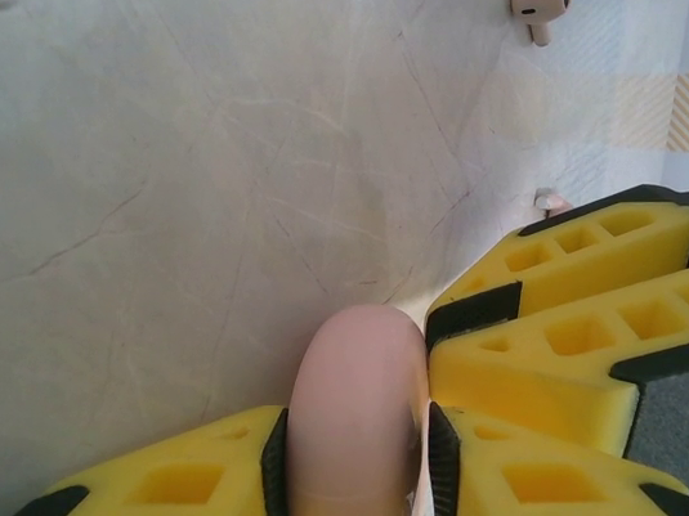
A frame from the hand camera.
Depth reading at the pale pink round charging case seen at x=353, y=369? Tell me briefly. I'd estimate 89 millimeters.
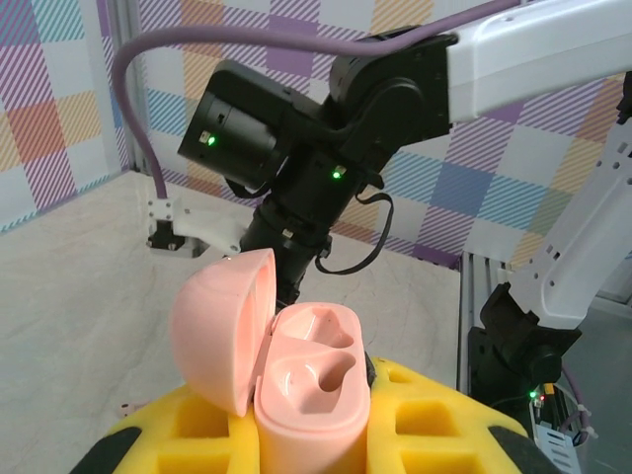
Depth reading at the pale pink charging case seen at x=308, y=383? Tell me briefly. I'd estimate 71 millimeters.
